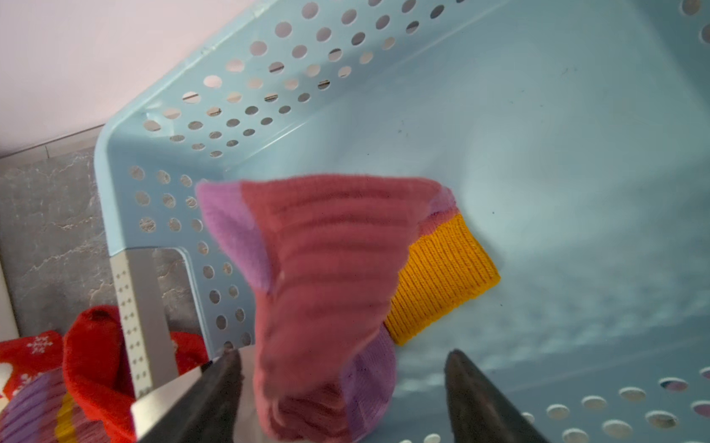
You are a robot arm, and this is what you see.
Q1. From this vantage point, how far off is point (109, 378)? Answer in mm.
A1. 164 millimeters.

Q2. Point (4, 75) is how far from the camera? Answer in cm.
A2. 17.8 centimeters.

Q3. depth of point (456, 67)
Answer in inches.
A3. 6.6 inches.

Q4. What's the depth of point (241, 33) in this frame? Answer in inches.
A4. 4.9 inches.

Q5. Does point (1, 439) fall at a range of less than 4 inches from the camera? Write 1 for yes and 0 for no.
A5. 0

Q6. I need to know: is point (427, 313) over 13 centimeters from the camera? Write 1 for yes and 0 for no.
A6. 1

